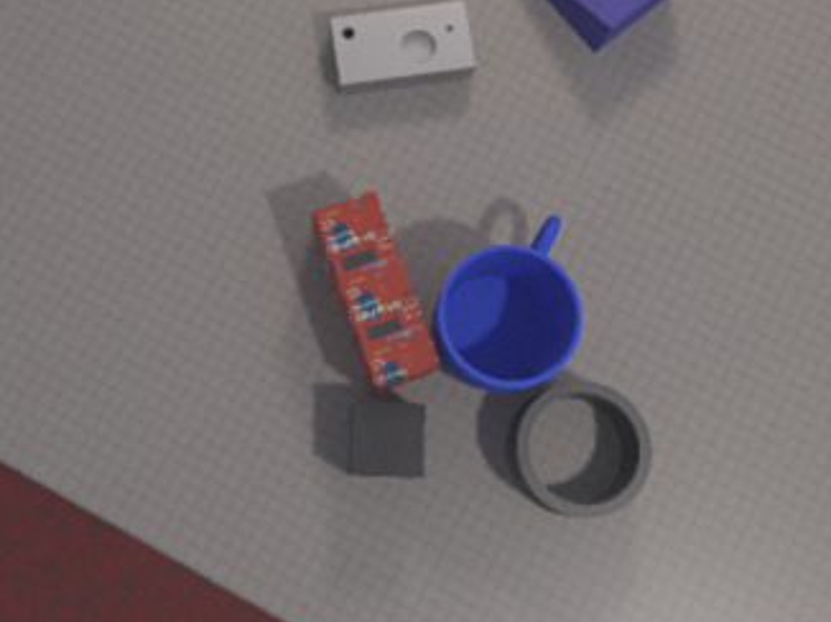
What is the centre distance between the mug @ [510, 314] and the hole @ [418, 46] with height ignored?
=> approx. 21.9 cm
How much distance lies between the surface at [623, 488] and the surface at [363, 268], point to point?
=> approx. 23.3 cm
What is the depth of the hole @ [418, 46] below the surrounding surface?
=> approx. 0.7 cm
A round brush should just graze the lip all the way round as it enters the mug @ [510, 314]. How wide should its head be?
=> approx. 8.9 cm
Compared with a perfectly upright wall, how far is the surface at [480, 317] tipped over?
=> approx. 90°
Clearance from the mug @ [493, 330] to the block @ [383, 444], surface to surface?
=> approx. 3.1 cm
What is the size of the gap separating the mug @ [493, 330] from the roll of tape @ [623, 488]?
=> approx. 0.8 cm
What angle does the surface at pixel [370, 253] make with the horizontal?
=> approx. 0°
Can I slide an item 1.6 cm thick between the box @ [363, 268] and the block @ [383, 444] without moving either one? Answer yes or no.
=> no
